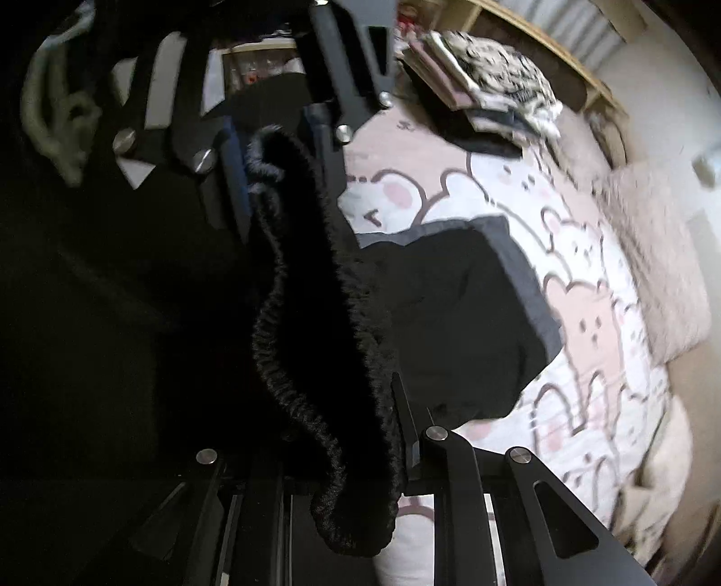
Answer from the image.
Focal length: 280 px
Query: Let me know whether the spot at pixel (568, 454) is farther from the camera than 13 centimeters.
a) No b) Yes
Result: b
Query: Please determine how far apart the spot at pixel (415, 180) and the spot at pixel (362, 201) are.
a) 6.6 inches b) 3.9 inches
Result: b
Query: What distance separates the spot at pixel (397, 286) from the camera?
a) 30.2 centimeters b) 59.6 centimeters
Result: a
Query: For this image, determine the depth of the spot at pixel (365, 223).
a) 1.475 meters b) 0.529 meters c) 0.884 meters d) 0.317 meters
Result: d
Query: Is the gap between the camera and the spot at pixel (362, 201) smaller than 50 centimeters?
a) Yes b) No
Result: a
